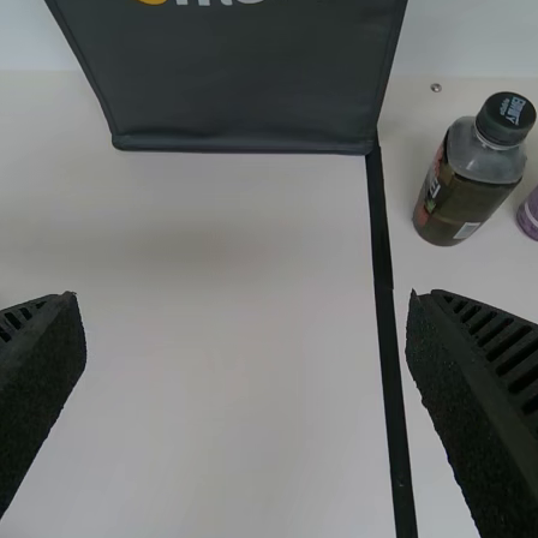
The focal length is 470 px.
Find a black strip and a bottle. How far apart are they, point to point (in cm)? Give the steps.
Black strip: pixel (376, 185), depth: about 52.3 cm
Bottle: pixel (477, 167), depth: about 38.3 cm
Offset in the image plane: about 5.5 cm
Depth offset = 52.3 - 38.3 = 14.0 cm
Straight-line distance = sqrt(offset in the image plane^2 + depth offset^2) = sqrt(5.5^2 + 14.0^2) = 15.0 cm
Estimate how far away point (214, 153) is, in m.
0.536
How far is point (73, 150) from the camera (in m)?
0.538
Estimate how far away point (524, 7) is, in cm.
51.3
